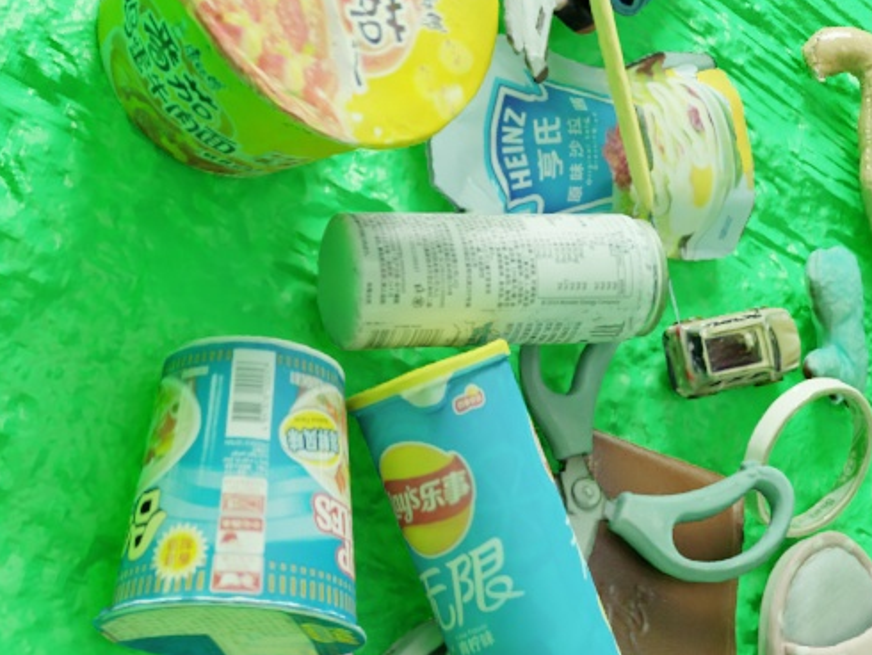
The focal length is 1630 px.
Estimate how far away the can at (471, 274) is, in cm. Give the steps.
Edge pixels: (318, 280), (666, 280)
True size ≈ 15.2 cm
Size in the image = 666 − 318 = 348 px
Distance = focal length × true size ÷ size in the image = 1630 × 15.2 ÷ 348 = 71.2 cm
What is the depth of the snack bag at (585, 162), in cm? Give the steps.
Edge pixels: (429, 141), (752, 212)
True size ≈ 16.1 cm
Size in the image = √((752 − 429)² + (212 − 141)²) = 331 px
Distance = focal length × true size ÷ size in the image = 1630 × 16.1 ÷ 331 = 79.3 cm
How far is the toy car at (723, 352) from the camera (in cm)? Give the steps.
Edge pixels: (666, 361), (800, 339)
True size ≈ 7.0 cm
Size in the image = √((800 − 666)² + (361 − 339)²) = 136 px
Distance = focal length × true size ÷ size in the image = 1630 × 7.0 ÷ 136 = 83.9 cm
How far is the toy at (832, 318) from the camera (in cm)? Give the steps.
Edge pixels: (839, 245), (835, 380)
True size ≈ 7.3 cm
Size in the image = √((839 − 835)² + (380 − 245)²) = 135 px
Distance = focal length × true size ÷ size in the image = 1630 × 7.3 ÷ 135 = 88.1 cm
